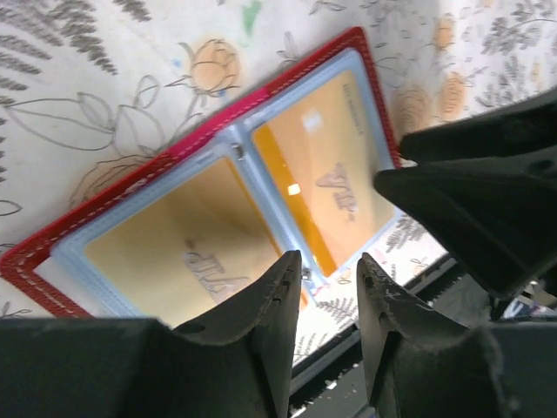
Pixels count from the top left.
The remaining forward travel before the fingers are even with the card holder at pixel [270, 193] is 0.024 m.
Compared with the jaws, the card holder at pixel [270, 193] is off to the left.
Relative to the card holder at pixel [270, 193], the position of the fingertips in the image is lower.
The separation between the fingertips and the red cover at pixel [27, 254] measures 0.097 m.
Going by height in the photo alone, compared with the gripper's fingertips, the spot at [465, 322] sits lower.
